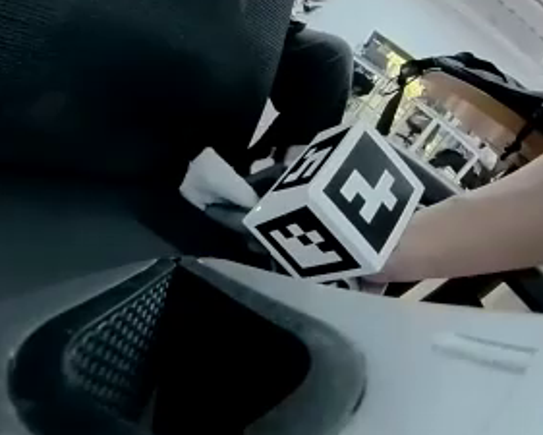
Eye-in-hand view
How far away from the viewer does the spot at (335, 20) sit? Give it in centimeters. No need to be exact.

It's about 433 cm away.

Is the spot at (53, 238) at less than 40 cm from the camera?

Yes.

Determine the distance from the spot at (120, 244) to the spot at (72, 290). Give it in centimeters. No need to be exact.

Looks like 18 cm.

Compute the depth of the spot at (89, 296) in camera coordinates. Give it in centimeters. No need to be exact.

Depth: 8 cm.

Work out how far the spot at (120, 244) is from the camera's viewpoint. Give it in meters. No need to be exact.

Roughly 0.24 m.

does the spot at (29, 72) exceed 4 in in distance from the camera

Yes.

